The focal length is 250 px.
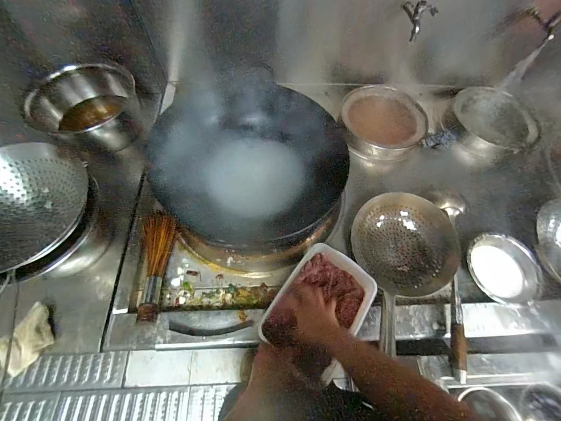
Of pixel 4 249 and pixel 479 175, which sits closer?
pixel 4 249

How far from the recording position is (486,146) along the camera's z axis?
0.829m

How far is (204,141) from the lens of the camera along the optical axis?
2.143 ft

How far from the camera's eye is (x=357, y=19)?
95.1cm

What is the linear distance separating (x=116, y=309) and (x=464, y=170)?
111.1cm

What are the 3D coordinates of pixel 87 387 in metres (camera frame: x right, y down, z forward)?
(-0.855, 0.782, 1.121)

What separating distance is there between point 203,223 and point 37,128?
0.514 metres

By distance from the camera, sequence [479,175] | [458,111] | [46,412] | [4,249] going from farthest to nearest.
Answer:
1. [46,412]
2. [458,111]
3. [479,175]
4. [4,249]

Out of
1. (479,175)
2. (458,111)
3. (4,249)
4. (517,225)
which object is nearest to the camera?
(4,249)

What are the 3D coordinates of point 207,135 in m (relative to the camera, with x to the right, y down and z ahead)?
(-0.189, -0.195, 0.655)

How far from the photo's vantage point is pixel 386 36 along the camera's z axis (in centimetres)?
95.3

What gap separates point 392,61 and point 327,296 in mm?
941

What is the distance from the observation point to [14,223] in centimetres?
56.2

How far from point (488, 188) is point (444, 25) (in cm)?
74.5

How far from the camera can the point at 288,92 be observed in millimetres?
675

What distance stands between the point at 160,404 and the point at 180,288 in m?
0.822

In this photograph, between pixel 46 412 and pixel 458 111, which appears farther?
pixel 46 412

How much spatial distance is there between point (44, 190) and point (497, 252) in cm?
114.6

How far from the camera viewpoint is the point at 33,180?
0.578 metres

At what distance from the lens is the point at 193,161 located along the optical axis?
0.635 metres

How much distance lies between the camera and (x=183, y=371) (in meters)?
1.149

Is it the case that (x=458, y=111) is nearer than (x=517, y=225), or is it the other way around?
(x=517, y=225)

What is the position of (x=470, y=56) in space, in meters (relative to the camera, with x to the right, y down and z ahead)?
(0.780, -0.630, 1.039)
